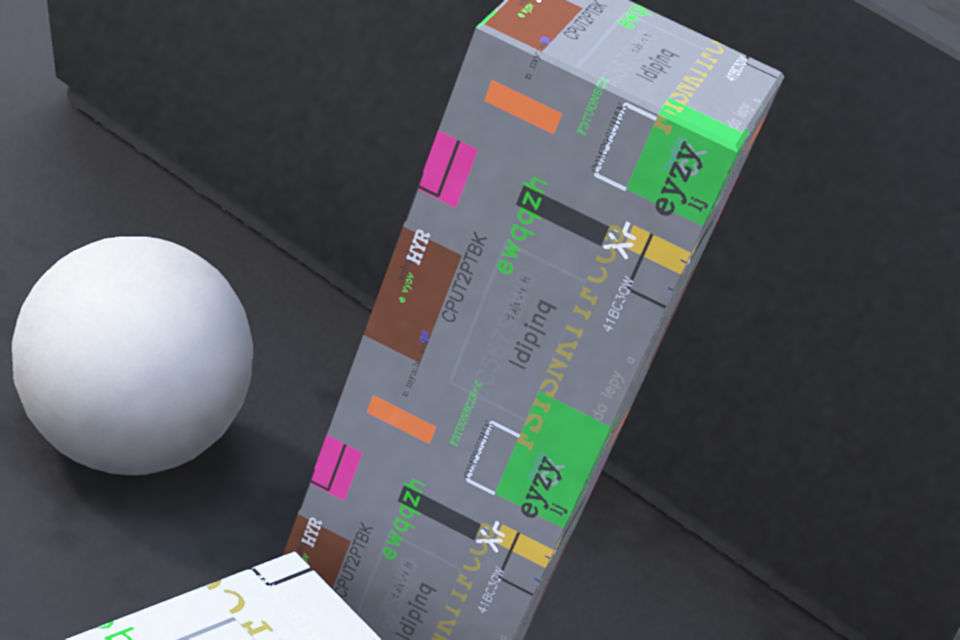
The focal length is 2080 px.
Question: Which is farther from the spot the photo was taken from, the laptop at (774, 316) or point (333, 423)?
Answer: laptop at (774, 316)

Question: Ranking point (396, 638) and the ball at (132, 355) by distance from the camera, which comes out farther?
Answer: ball at (132, 355)

Question: how far away is point (946, 327) from the camera in this shot
I need it in inches. Leave out the unit.
Answer: 17.5

Question: What's the z-distance of point (794, 127) from the camera, in inches? Leave out the unit.
Answer: 17.1

Question: What is the distance between the camera and point (733, 33), in inches? Leave out the unit.
Answer: 16.9

